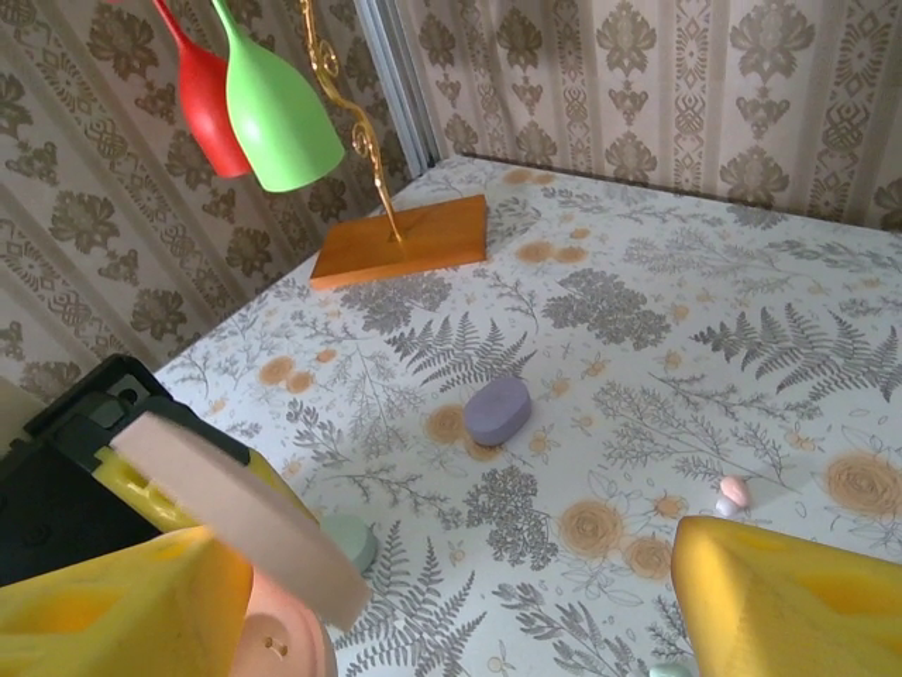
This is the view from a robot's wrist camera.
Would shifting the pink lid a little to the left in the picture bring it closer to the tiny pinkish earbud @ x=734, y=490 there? no
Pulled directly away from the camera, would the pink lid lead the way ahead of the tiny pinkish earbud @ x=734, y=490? no
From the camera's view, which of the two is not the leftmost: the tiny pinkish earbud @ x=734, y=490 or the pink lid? the tiny pinkish earbud
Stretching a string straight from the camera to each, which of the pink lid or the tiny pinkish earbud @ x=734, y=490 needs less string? the pink lid
